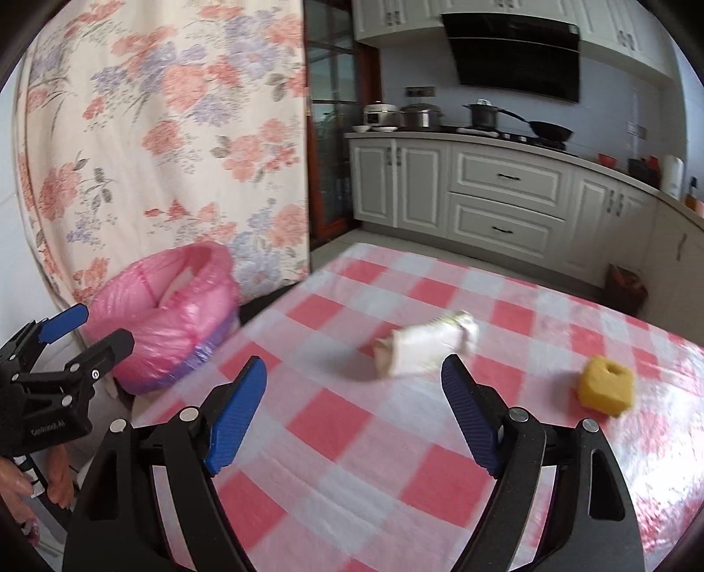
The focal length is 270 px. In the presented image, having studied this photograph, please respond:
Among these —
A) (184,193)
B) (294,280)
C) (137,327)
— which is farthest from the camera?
(294,280)

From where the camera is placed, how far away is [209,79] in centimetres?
37.6

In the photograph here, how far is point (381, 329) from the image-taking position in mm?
307

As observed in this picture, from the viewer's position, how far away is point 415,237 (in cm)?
186.4

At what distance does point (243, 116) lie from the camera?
0.475 metres

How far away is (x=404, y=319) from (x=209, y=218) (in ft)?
1.463

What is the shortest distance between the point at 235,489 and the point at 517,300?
1.269 ft

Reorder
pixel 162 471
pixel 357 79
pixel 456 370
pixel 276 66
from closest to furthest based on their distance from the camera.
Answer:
pixel 456 370 → pixel 162 471 → pixel 276 66 → pixel 357 79

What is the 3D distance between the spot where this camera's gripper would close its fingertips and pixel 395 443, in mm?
111

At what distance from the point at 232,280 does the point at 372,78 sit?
2371mm

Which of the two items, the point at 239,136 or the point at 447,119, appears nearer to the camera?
the point at 239,136

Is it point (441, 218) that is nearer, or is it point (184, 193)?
point (184, 193)

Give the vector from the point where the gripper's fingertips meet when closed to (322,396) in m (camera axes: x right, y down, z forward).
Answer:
(-0.030, 0.060, 0.107)

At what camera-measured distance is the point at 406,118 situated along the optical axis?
153.6 centimetres

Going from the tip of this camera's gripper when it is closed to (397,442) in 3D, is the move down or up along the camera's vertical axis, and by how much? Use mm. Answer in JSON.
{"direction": "down", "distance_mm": 85}

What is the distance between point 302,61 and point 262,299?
64.7 cm

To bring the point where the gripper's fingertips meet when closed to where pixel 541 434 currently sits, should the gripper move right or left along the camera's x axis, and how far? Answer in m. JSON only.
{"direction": "right", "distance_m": 0.054}

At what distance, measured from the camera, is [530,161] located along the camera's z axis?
111.1cm

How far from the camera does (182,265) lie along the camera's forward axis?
0.397 m

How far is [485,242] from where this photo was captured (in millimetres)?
1524

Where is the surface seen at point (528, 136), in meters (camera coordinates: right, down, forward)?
(1.162, -1.032, 1.316)

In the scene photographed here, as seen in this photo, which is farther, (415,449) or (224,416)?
(415,449)

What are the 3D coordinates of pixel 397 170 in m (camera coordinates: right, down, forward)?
(0.286, -0.797, 1.661)

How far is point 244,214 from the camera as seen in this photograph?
57.6 centimetres

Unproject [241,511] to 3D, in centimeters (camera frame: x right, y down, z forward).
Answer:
(-8.5, 16.8, 14.2)

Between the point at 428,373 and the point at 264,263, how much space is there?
534mm

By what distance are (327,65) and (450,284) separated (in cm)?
212.9
